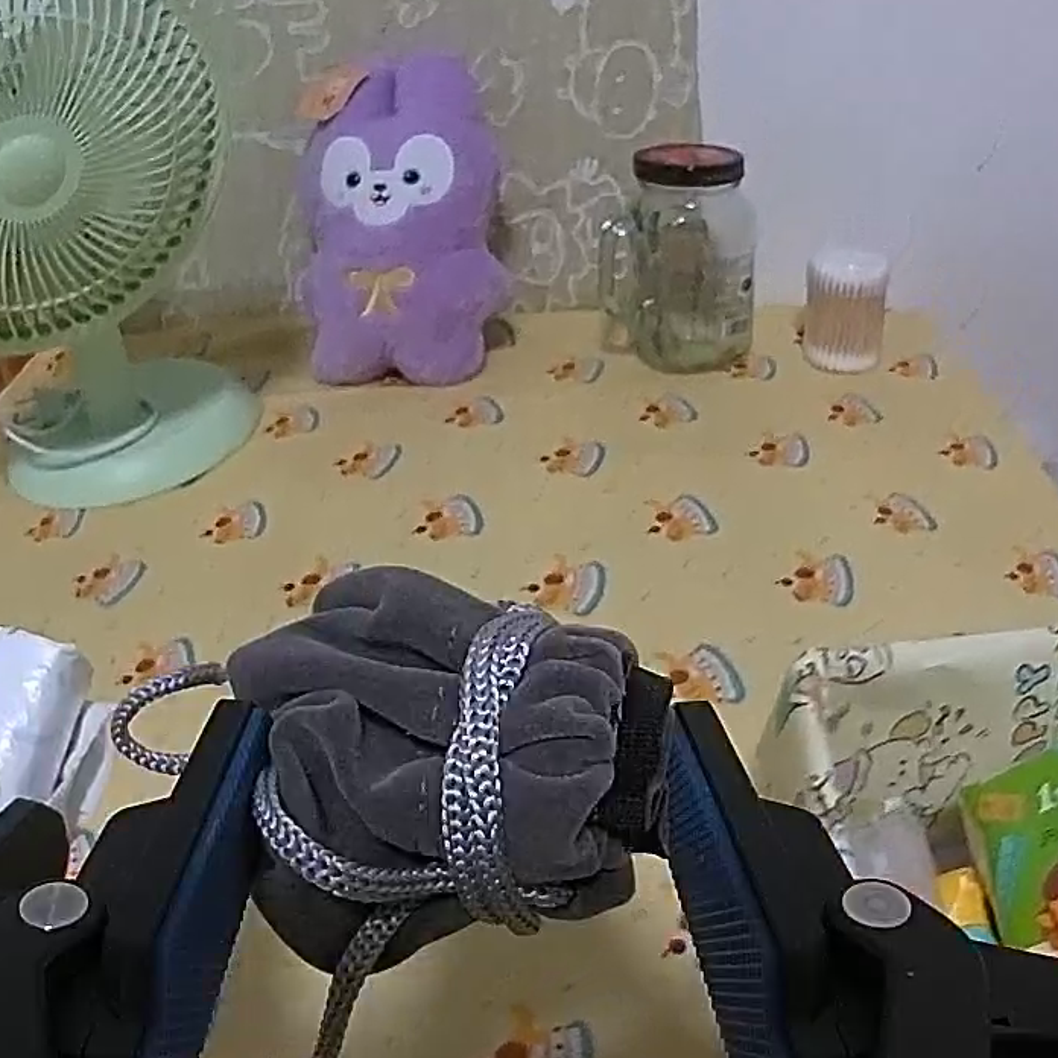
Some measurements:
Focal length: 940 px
Which is farther away in this picture, the purple plush toy at pixel (406, 285) or the green desk fan at pixel (17, 148)?
(a) the purple plush toy
(b) the green desk fan
-> (a) the purple plush toy
Can I get the width of the purple plush toy at pixel (406, 285)?
(a) 26 millimetres
(b) 118 millimetres
(c) 56 millimetres
(d) 253 millimetres
-> (b) 118 millimetres
